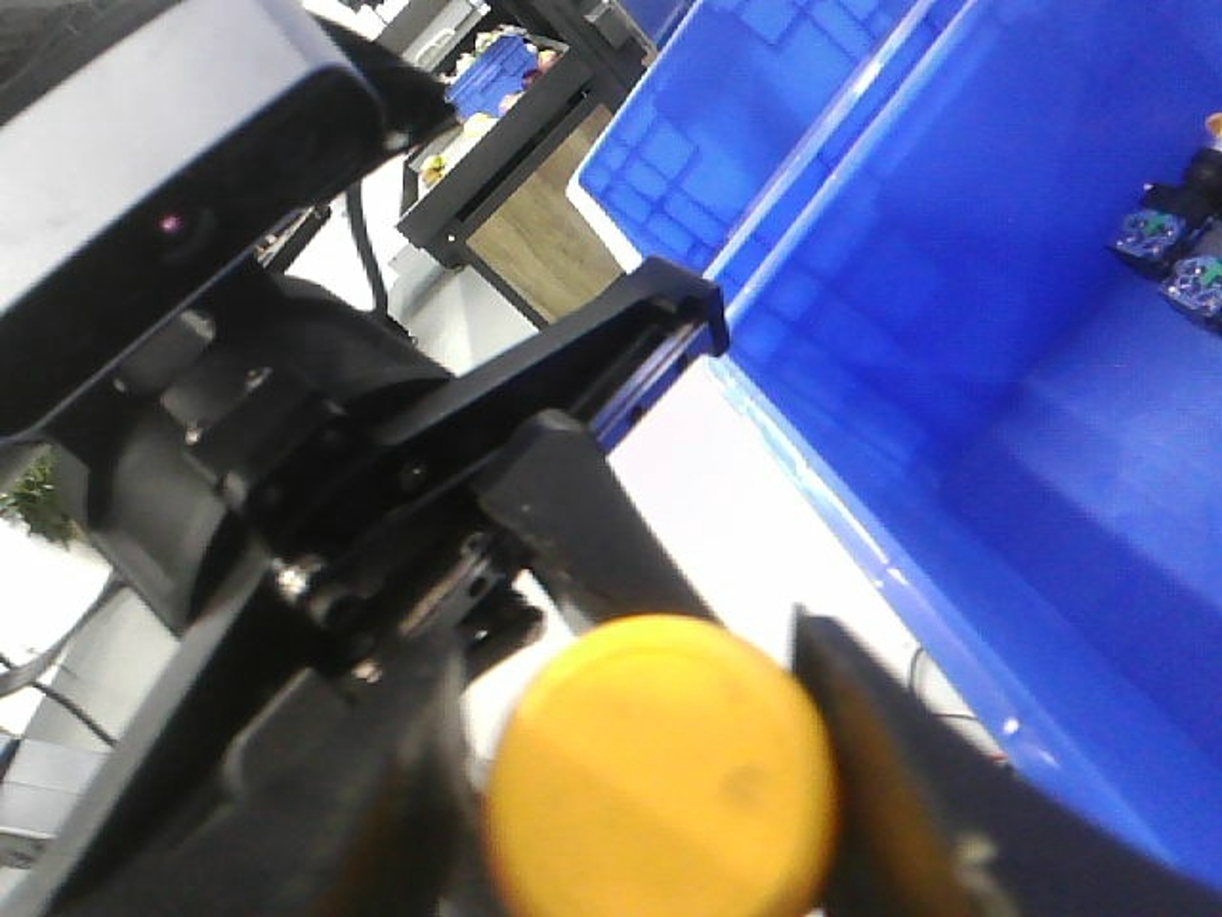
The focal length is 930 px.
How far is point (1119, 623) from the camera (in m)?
0.392
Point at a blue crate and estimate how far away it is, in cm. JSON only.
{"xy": [995, 400], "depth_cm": 50.4}
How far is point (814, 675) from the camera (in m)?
0.109
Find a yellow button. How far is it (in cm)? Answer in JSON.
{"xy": [663, 778], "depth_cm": 9.6}
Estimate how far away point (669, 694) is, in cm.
9.9
